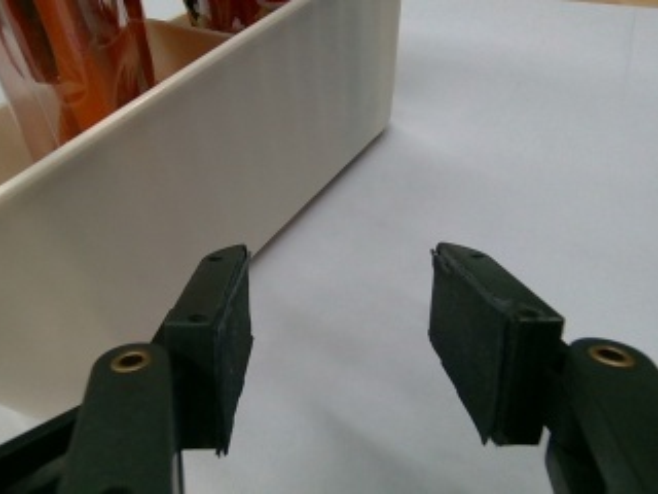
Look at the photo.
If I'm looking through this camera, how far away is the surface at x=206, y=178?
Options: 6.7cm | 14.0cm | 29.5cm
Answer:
14.0cm
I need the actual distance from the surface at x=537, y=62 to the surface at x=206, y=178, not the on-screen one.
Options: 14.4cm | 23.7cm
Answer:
23.7cm
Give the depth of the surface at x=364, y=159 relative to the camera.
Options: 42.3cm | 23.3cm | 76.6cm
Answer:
23.3cm
